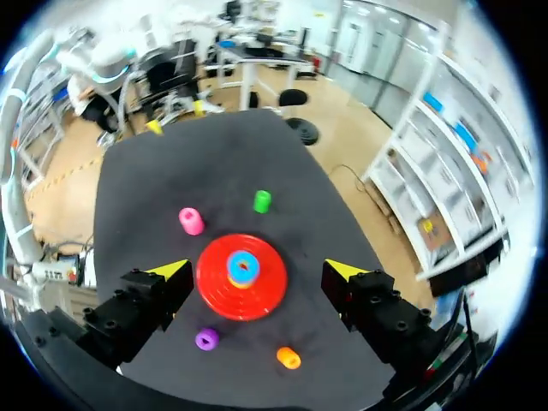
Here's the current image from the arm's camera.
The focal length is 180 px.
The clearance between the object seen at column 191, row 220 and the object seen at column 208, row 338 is 7 in.
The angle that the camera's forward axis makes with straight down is 32 deg.
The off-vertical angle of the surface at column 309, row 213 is 90 deg.
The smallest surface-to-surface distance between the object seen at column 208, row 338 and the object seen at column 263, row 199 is 10 in.
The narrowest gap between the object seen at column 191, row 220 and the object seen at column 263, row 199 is 5 in.
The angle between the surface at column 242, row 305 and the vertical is 88 deg.
